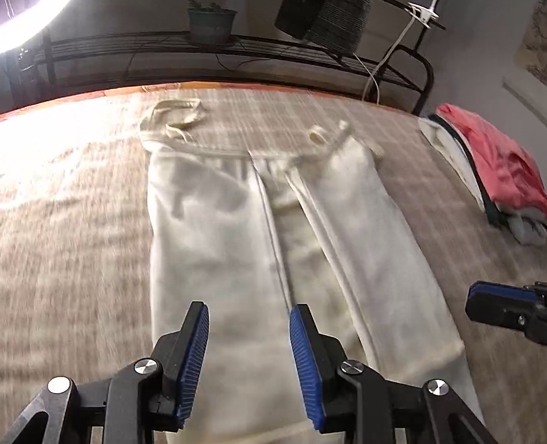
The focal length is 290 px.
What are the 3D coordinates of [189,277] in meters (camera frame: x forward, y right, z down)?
(0.178, -0.052, 0.035)

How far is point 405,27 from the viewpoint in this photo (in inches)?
48.41

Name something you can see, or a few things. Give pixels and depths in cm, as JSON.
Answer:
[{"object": "black metal rack", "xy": [236, 45], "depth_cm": 85.1}, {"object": "bed", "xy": [8, 260], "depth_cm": 15.3}, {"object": "cream garment", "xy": [284, 270], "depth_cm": 19.5}, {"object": "small potted plant", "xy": [211, 22], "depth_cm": 71.8}]

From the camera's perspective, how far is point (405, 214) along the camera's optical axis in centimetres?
27.5

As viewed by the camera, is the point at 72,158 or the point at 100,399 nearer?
the point at 100,399

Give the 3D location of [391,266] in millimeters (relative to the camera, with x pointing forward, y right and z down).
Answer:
(219, 95, 34)

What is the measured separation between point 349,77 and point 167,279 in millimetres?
1498

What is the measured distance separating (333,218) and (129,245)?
0.519 ft

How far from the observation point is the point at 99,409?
5.7cm

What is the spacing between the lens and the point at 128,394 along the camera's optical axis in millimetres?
59

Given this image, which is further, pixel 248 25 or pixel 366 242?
pixel 248 25

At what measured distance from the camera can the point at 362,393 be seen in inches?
2.56

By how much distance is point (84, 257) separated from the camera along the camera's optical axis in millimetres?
172

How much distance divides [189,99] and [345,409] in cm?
34.5

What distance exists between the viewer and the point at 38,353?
121 millimetres

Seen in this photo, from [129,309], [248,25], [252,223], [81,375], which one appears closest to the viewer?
[81,375]

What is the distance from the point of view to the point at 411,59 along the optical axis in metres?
1.37

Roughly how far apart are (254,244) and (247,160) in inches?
3.32
